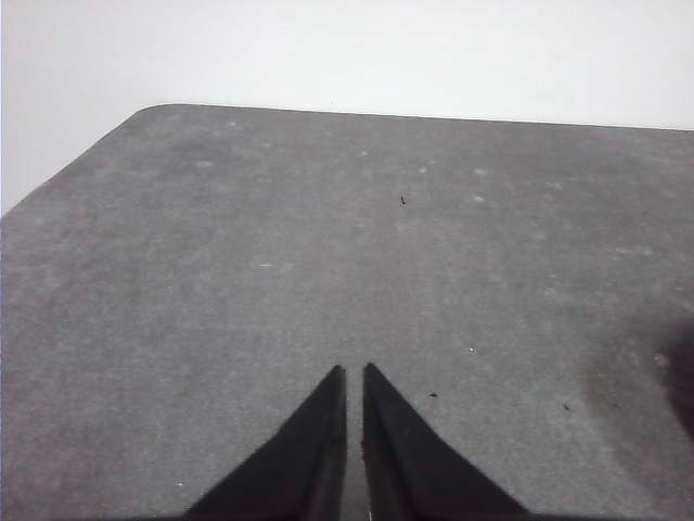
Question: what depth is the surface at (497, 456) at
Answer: about 243 mm

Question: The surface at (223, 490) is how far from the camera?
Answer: about 73 mm

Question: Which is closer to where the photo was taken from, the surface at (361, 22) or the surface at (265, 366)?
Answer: the surface at (265, 366)

